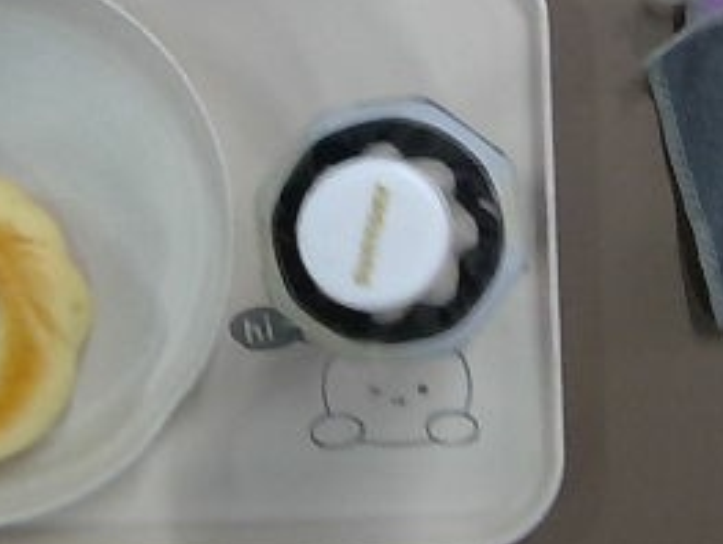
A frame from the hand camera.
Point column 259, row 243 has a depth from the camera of 467 millimetres.
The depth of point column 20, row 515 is 469 millimetres.
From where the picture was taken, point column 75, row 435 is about 469 millimetres away.
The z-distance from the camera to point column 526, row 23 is 455 millimetres.
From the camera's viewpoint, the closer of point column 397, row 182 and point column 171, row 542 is point column 397, row 182.
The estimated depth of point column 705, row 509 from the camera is 457 millimetres.
